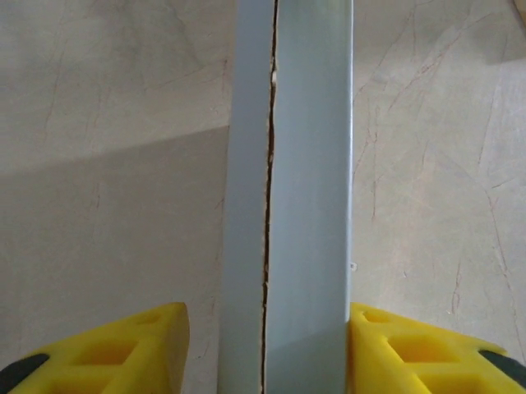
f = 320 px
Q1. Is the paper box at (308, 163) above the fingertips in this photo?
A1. yes

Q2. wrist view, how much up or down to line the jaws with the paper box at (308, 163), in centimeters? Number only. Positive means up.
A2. +4.5

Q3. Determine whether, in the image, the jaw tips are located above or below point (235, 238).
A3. below

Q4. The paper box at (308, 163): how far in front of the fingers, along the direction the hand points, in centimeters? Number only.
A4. 0.7

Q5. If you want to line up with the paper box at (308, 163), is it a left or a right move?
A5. right

